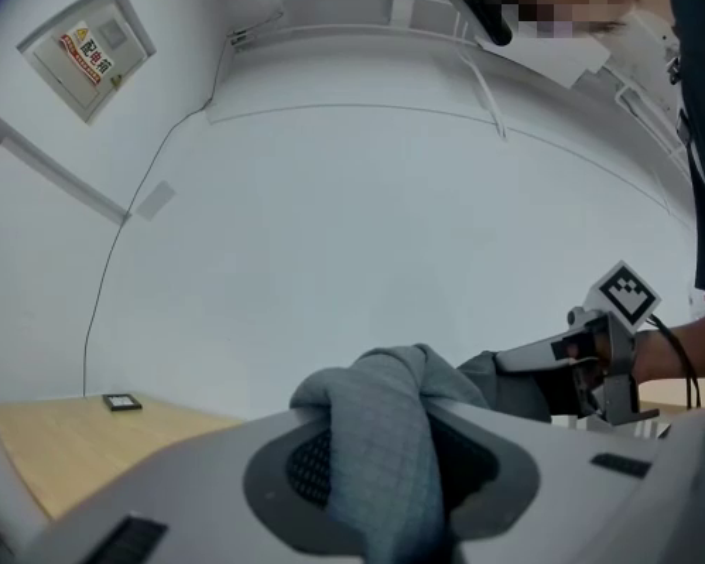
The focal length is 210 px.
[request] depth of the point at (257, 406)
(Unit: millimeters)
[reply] Approximately 621mm.
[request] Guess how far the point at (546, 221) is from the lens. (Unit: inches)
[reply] 29.0in.
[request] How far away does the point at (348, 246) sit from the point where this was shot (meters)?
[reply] About 0.746m from the camera.
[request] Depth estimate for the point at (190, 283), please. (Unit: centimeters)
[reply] About 74.0cm from the camera.
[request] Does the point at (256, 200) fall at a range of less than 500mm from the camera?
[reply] no
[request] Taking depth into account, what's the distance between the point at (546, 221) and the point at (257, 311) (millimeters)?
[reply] About 1276mm, straight-line.
